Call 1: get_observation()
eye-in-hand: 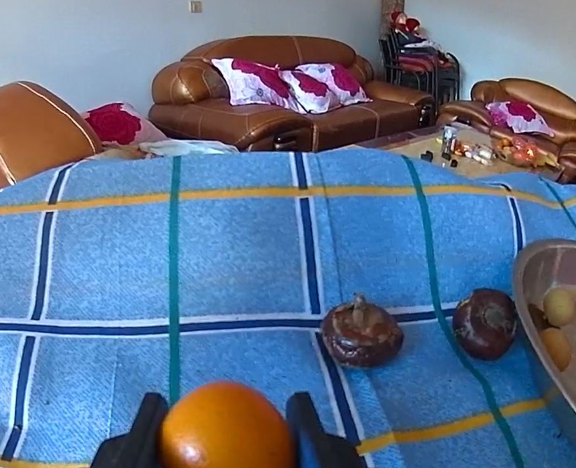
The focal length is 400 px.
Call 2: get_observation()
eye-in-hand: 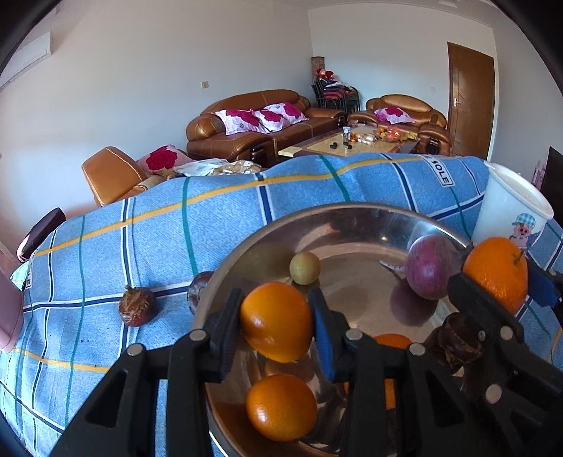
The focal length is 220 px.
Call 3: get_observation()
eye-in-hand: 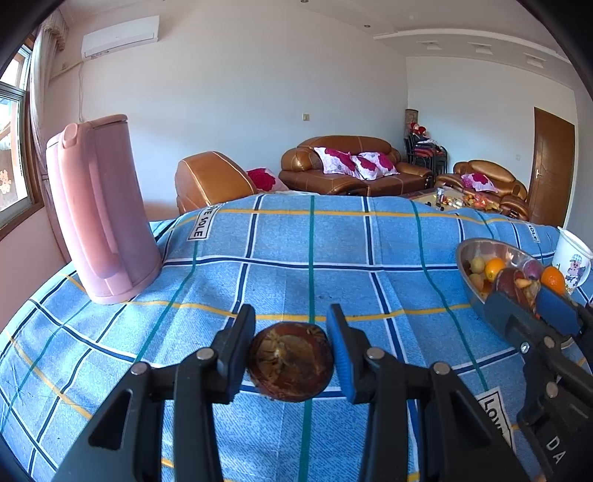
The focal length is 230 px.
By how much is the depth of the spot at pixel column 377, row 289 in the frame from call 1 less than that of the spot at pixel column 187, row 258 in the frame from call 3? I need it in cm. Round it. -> 6
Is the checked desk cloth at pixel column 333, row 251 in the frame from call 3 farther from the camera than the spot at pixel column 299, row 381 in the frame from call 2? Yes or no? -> Yes
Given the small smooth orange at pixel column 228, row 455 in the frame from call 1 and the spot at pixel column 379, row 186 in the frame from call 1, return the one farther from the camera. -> spot at pixel column 379, row 186 in the frame from call 1
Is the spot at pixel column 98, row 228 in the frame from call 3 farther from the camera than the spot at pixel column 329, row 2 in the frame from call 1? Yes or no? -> No
